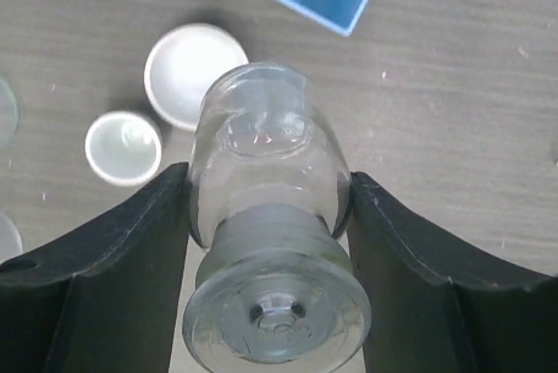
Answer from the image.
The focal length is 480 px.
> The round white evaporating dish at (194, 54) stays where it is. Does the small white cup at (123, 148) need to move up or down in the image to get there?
up
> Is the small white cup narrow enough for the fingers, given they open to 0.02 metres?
no
